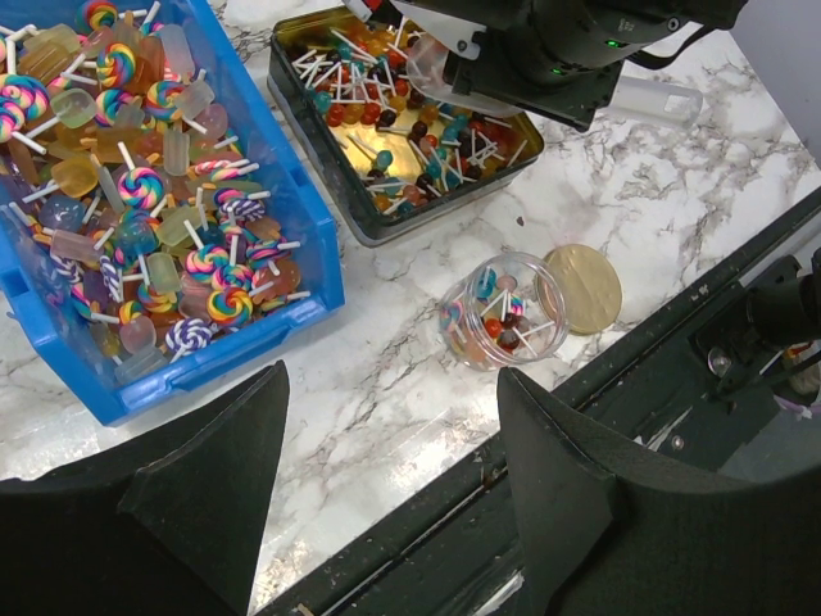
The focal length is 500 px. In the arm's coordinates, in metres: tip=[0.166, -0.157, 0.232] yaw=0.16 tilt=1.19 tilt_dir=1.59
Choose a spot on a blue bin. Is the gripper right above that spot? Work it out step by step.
Blue bin: at (35, 291)
Going straight down, the gripper lands at: (303, 429)
Error right in the picture ≈ -0.135 m
Error up in the picture ≈ 0.049 m
Picture right, in the arm's axes = (cos(yaw), sin(yaw)) = (cos(0.16), sin(0.16)) = (0.987, 0.159)
Picture up, in the arm's axes = (-sin(yaw), cos(yaw)) = (-0.159, 0.987)
Move = error right × picture right + error up × picture up = -0.135 × (0.987, 0.159) + 0.049 × (-0.159, 0.987) = (-0.141, 0.027) m
Target = tip + move = (0.166, -0.157) + (-0.141, 0.027) = (0.025, -0.130) m
Distance to move = √((-0.141)² + 0.027²) = 0.144 m
Lined up (within 0.02 m)? 0.144 ≥ 0.02, so no
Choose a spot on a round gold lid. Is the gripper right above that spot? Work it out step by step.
Round gold lid: at (585, 276)
Going straight down, the gripper lands at: (303, 429)
Error right in the picture ≈ 0.241 m
Error up in the picture ≈ 0.137 m
Picture right, in the arm's axes = (cos(yaw), sin(yaw)) = (cos(0.16), sin(0.16)) = (0.987, 0.159)
Picture up, in the arm's axes = (-sin(yaw), cos(yaw)) = (-0.159, 0.987)
Move = error right × picture right + error up × picture up = 0.241 × (0.987, 0.159) + 0.137 × (-0.159, 0.987) = (0.216, 0.174) m
Target = tip + move = (0.166, -0.157) + (0.216, 0.174) = (0.382, 0.017) m
Distance to move = √(0.216² + 0.174²) = 0.277 m
Lined up (within 0.02 m)? 0.277 ≥ 0.02, so no
